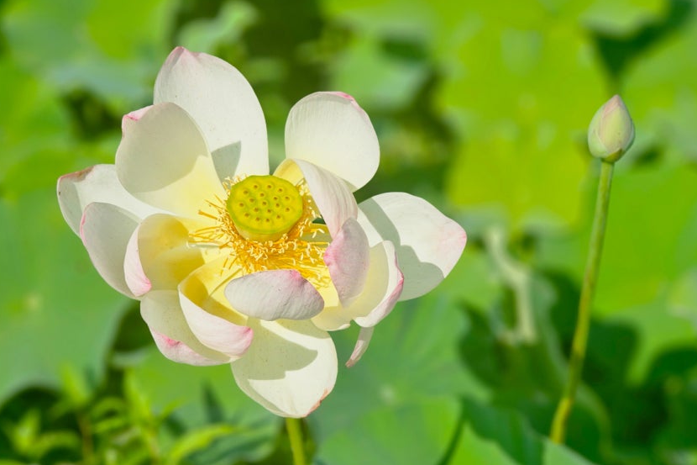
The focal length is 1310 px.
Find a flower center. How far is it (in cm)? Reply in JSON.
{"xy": [263, 233], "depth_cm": 61.7}
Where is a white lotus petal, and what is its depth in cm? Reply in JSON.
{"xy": [218, 110], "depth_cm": 63.1}
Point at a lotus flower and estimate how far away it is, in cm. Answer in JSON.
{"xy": [255, 229], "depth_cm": 61.6}
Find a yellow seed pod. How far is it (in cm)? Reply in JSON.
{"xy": [264, 207], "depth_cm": 61.6}
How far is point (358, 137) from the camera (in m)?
0.61
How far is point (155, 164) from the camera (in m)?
0.61
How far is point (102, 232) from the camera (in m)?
0.58
